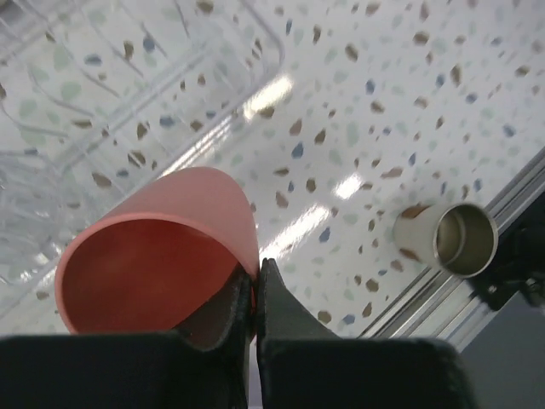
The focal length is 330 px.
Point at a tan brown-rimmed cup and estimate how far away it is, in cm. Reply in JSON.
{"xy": [451, 238], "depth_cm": 39.7}
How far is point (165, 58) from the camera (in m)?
0.346
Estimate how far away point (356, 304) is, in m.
0.403
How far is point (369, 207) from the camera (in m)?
0.403
